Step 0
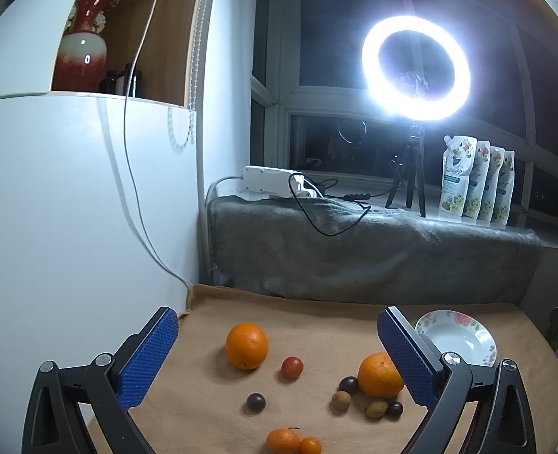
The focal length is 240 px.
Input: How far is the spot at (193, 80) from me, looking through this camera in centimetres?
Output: About 37.9 cm from the camera.
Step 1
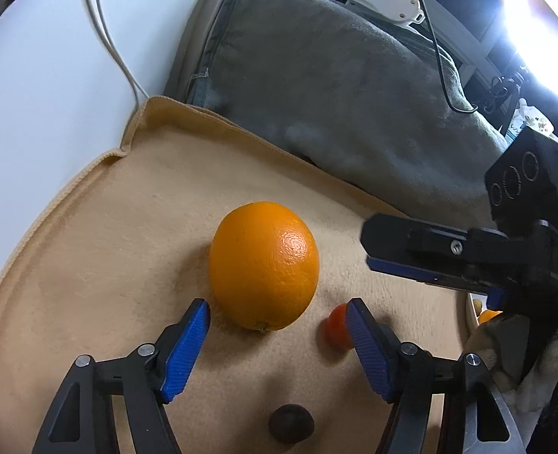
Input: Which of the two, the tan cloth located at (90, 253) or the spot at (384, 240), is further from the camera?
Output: The tan cloth located at (90, 253) is further away.
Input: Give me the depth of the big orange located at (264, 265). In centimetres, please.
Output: 10.8 cm, roughly.
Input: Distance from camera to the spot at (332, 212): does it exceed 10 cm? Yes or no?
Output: yes
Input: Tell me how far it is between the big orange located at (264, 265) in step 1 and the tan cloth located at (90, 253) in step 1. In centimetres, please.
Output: Just about 11.1 cm.
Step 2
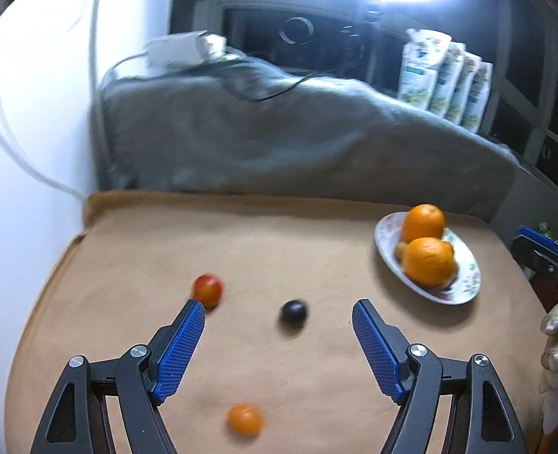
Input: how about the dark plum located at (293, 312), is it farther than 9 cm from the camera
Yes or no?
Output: yes
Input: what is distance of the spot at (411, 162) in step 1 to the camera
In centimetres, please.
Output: The spot at (411, 162) in step 1 sits about 22.7 cm away.
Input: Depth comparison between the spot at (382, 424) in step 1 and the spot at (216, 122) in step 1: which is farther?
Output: Probably the spot at (216, 122) in step 1.
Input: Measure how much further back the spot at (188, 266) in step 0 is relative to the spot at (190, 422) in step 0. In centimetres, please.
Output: The gap is 23.2 cm.
